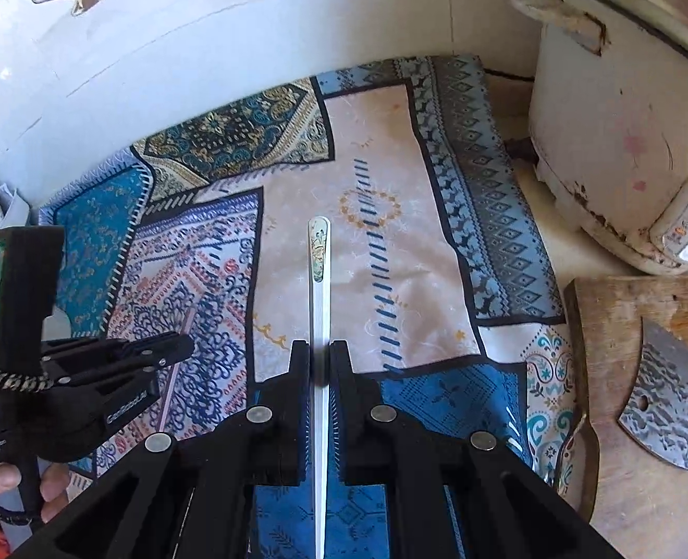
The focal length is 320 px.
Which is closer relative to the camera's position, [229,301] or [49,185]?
[229,301]

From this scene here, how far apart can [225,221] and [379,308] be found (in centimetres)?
17.4

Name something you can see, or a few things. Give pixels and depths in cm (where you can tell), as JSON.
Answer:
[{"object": "wooden cutting board", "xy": [636, 449]}, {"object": "white tiled wall", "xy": [166, 31], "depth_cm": 21.1}, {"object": "worn white rice cooker", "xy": [636, 136]}, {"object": "cloth", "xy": [373, 251], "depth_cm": 25.3}, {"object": "cleaver", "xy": [678, 396]}, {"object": "white chopstick", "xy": [318, 283]}]

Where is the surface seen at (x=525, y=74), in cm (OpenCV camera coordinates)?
(20.9, -22.3, 26.2)

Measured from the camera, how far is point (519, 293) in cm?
21.9

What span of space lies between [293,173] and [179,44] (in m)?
0.190

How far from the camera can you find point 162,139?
313 millimetres

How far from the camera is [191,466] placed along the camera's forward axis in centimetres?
6.1

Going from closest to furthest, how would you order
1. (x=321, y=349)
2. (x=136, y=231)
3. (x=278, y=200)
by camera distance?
(x=321, y=349) < (x=278, y=200) < (x=136, y=231)

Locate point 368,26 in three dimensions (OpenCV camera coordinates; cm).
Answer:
(3.0, -24.4, 24.0)

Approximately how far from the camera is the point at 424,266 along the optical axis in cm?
23.7

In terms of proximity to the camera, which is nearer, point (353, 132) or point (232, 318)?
point (232, 318)

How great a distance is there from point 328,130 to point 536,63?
0.257 meters

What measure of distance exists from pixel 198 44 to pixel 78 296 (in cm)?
32.5

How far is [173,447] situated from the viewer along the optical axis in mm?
62

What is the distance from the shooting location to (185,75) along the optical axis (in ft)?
0.864

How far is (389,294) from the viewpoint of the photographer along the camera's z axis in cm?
23.4

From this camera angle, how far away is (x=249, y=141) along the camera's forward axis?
33.6 cm
